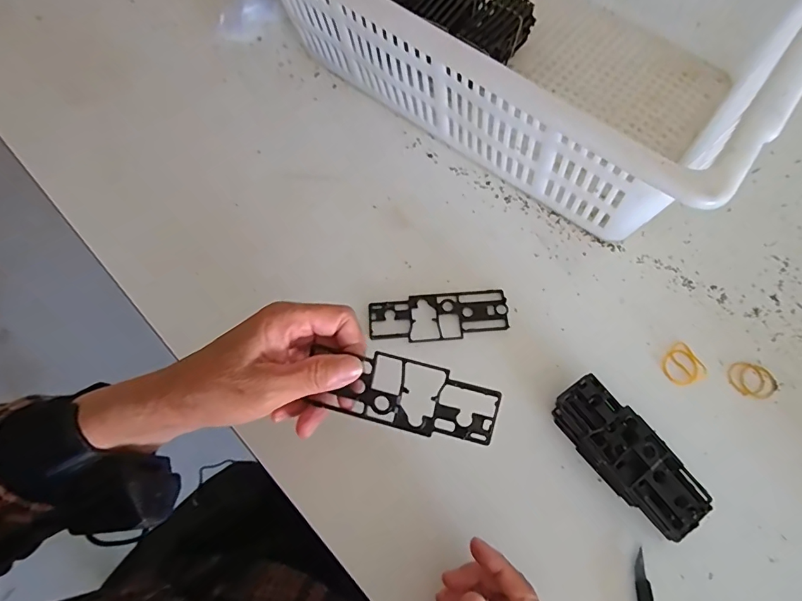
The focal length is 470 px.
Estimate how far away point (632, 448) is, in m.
0.336
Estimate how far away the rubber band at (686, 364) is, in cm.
40.1
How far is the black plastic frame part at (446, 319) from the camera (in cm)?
40.7
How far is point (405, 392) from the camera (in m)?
0.279
